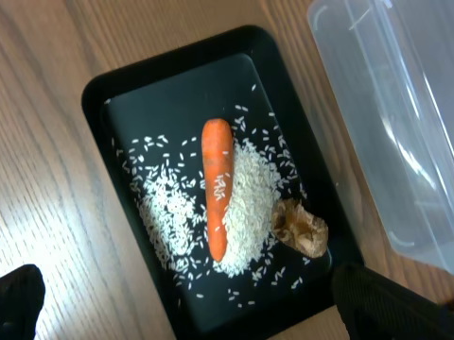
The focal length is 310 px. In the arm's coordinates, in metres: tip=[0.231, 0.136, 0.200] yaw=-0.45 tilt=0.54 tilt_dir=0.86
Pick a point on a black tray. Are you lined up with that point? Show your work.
Black tray: pixel (183, 88)
Going straight down, the gripper lands at: (156, 218)
Gap right in the image ≈ 0.025 m
Gap up in the image ≈ 0.130 m
Image right, in the arm's axes = (cos(yaw), sin(yaw)) = (cos(-0.45), sin(-0.45)) = (0.900, -0.435)
Image up, in the arm's axes = (-sin(yaw), cos(yaw)) = (0.435, 0.900)
Move = gap right × image right + gap up × image up = 0.025 × (0.900, -0.435) + 0.130 × (0.435, 0.900) = (0.079, 0.106) m
Target = tip + move = (0.231, 0.136) + (0.079, 0.106) = (0.310, 0.242) m
Length of the move = √(0.079² + 0.106²) = 0.132 m
Lined up (within 0.02 m)? 0.132 ≥ 0.02, so no
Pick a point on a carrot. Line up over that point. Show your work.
Carrot: pixel (218, 138)
Going straight down, the gripper lands at: (156, 218)
Gap right in the image ≈ 0.054 m
Gap up in the image ≈ 0.076 m
Image right, in the arm's axes = (cos(yaw), sin(yaw)) = (cos(-0.45), sin(-0.45)) = (0.900, -0.435)
Image up, in the arm's axes = (-sin(yaw), cos(yaw)) = (0.435, 0.900)
Move = gap right × image right + gap up × image up = 0.054 × (0.900, -0.435) + 0.076 × (0.435, 0.900) = (0.082, 0.045) m
Target = tip + move = (0.231, 0.136) + (0.082, 0.045) = (0.313, 0.181) m
Length of the move = √(0.082² + 0.045²) = 0.094 m
Lined up already (within 0.02 m)? 0.094 ≥ 0.02, so no
